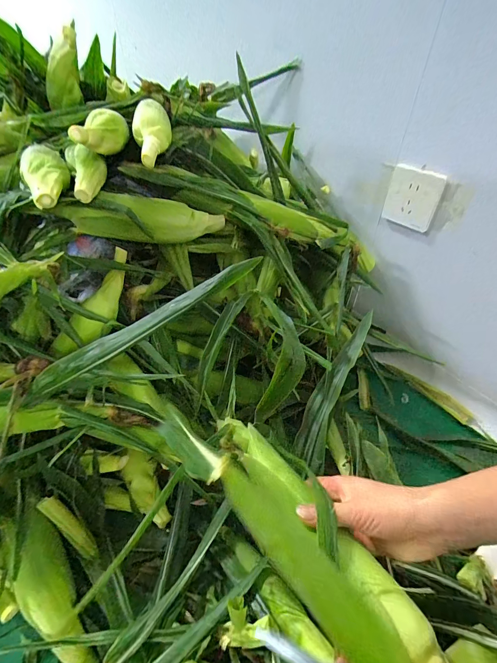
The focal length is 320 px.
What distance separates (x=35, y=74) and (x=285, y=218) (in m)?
0.567

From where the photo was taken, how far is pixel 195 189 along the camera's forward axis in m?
0.512

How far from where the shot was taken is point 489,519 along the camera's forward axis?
0.271 m

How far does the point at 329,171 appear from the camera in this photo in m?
1.123

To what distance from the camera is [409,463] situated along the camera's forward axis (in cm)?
54.5

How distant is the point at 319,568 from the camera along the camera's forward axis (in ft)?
0.761

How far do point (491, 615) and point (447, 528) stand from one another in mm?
134

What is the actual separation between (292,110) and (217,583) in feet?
3.310

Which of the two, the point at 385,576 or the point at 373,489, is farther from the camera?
the point at 373,489

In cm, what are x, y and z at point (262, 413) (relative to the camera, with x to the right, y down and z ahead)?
(2.0, 11.4, 44.3)

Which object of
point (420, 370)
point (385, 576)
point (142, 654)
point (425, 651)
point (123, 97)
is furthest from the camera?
point (420, 370)

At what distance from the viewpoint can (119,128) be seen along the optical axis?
44.9 cm

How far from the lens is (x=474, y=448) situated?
1.819 ft

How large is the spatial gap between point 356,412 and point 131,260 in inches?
19.49

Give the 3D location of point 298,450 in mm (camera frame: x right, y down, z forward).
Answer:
(72, 171, 458)

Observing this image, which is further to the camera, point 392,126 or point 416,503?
point 392,126

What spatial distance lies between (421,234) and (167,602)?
2.154 feet

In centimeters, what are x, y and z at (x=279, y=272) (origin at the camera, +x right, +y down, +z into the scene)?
(5.2, -9.7, 52.3)

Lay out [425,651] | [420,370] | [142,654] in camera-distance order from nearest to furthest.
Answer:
[425,651], [142,654], [420,370]

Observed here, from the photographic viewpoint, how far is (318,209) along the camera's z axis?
0.614 m

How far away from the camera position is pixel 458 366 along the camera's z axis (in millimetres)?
621

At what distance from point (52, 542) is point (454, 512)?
17.71 inches
